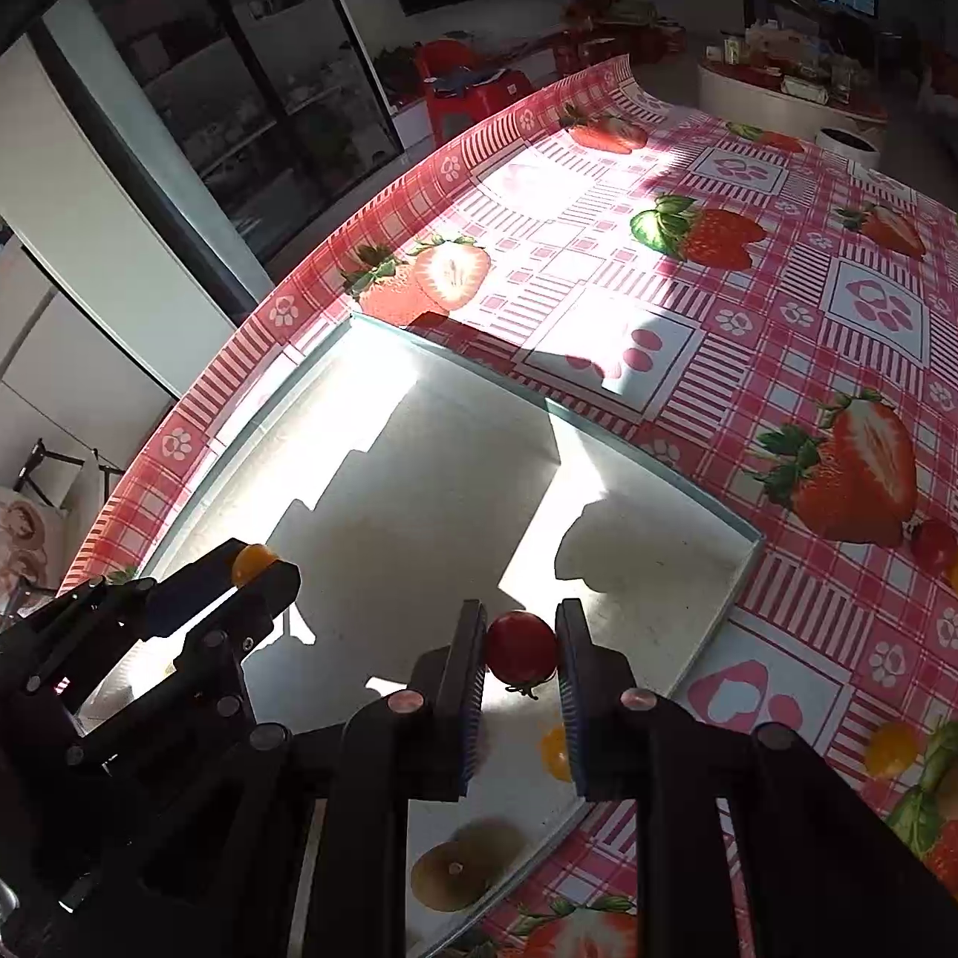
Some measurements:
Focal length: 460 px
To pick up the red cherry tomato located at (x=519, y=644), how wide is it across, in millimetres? 21 millimetres.
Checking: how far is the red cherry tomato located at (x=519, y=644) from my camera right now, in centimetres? 11 centimetres.
